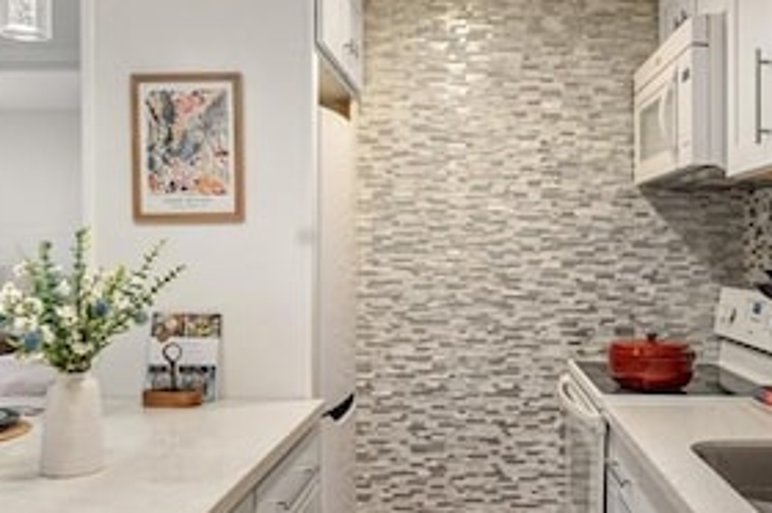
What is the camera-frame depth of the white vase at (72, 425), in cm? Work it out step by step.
Edges: (70, 373), (72, 477)
Real span across the view ≈ 19.2 cm
Apparent span = sqrt((72 - 70)^2 + (477 - 373)^2) = 104 px
Focal length ≈ 850 px
Distance from the camera = focal length * real span / apparent span = 850 * 19.2 / 104 = 156.9 cm
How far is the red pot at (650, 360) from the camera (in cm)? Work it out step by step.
Edges: (607, 363), (694, 363)
Real span across the view ≈ 26.0 cm
Apparent span = 694 - 607 = 87 px
Distance from the camera = focal length * real span / apparent span = 850 * 26.0 / 87 = 254.0 cm
